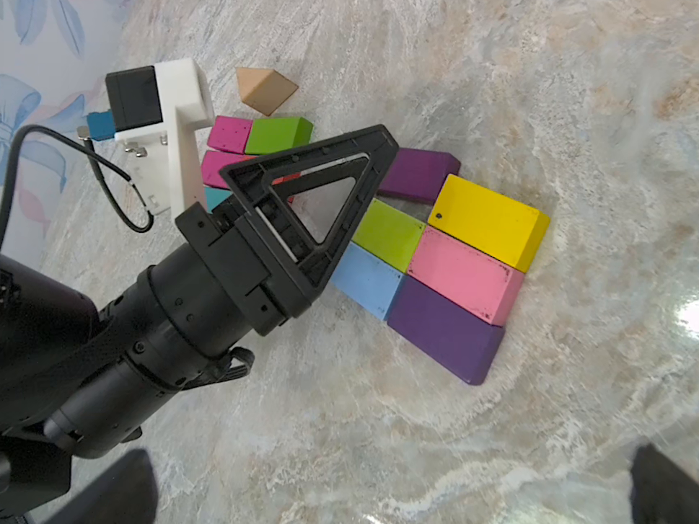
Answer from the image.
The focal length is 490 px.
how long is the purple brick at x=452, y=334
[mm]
It's about 64 millimetres long.
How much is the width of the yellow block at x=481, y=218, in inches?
The yellow block at x=481, y=218: about 1.2 inches.
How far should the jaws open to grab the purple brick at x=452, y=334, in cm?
Looks like 2.8 centimetres.
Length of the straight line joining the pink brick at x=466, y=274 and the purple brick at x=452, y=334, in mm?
Close to 30 millimetres.
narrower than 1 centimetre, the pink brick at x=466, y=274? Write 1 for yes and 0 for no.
0
